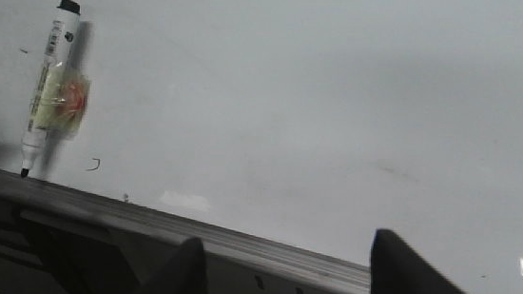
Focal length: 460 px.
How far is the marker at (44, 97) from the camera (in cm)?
34.9
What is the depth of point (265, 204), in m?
0.295
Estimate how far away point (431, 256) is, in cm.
25.9
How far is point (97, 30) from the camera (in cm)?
35.2
